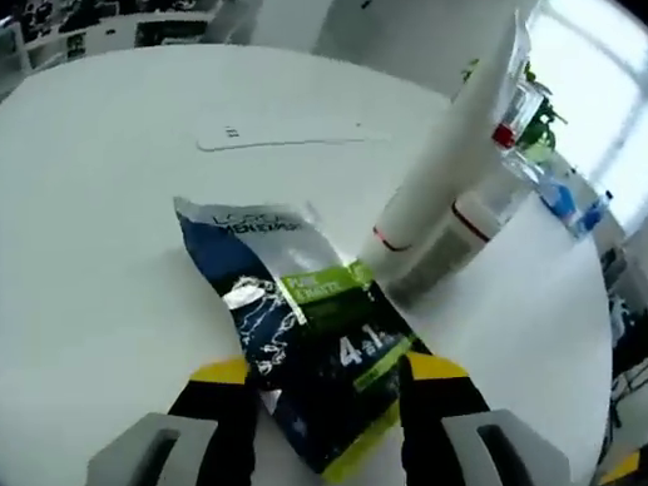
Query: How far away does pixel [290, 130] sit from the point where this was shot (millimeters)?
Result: 296 millimeters.
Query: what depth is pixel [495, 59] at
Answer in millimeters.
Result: 73 millimeters.
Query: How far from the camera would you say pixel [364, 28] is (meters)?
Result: 2.166 meters.
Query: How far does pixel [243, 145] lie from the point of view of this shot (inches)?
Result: 9.7 inches.
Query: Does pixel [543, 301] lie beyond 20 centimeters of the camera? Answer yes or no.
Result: Yes.
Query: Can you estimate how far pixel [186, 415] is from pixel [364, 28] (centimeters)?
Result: 321.2 centimeters.
